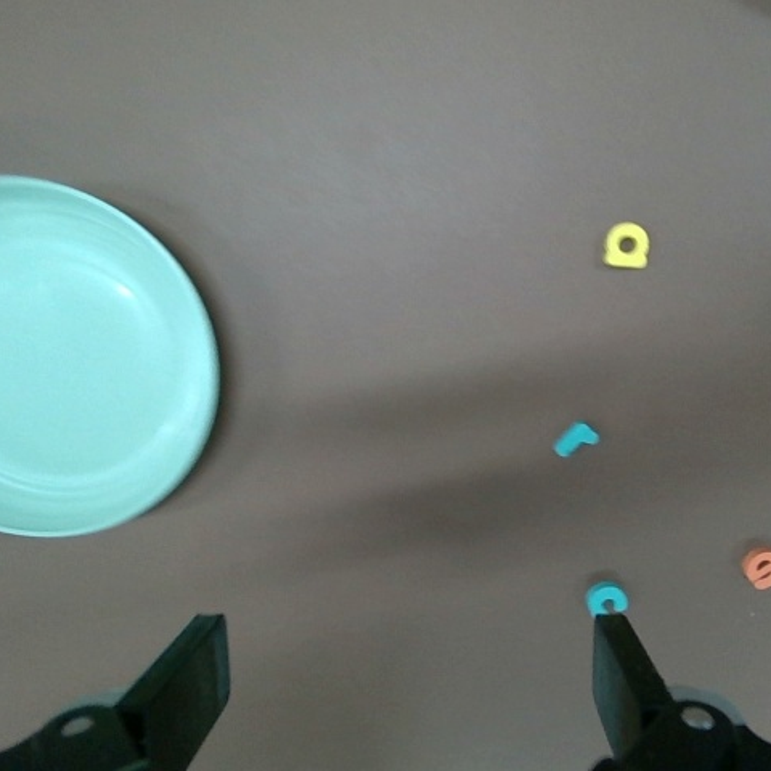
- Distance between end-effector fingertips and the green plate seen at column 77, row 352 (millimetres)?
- 294 millimetres
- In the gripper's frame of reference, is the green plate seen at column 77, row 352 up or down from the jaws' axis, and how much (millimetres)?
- 68 millimetres up
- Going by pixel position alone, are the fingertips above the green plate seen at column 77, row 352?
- no
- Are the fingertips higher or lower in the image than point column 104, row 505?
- lower
